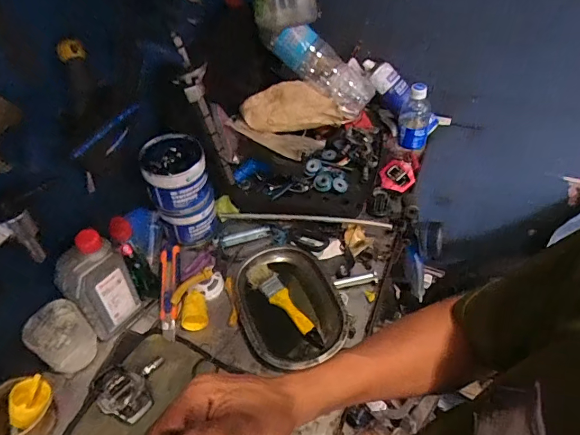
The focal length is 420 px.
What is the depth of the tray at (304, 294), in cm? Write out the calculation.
Opposite edges: (291, 245), (291, 371)
True size ≈ 21.0 cm
Size in pixels = 371 - 245 = 126 px
Depth = focal length · true size / size in pixels = 420 · 21.0 / 126 = 70.0 cm
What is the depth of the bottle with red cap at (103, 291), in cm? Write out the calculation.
Opposite edges: (70, 247), (132, 322)
True size ≈ 14.0 cm
Size in pixels = √((132 - 70)² + (322 - 247)²) = 97 px
Depth = focal length · true size / size in pixels = 420 · 14.0 / 97 = 60.6 cm
